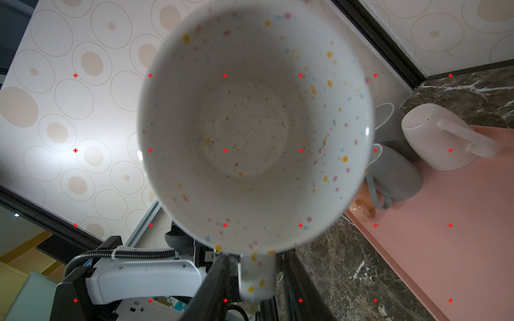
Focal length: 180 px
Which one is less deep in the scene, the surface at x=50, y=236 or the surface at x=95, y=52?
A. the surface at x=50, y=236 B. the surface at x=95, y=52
B

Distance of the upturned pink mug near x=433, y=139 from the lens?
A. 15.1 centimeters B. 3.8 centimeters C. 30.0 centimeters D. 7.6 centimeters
C

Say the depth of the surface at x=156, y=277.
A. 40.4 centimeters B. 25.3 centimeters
B

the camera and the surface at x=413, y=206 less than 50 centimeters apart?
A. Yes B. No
A

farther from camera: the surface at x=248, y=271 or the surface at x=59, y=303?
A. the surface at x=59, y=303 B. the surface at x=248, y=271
A

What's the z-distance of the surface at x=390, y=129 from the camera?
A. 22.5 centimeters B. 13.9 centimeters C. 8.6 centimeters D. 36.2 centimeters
D

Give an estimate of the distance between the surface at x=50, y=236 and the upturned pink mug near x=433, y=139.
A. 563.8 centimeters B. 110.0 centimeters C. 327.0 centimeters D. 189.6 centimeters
B

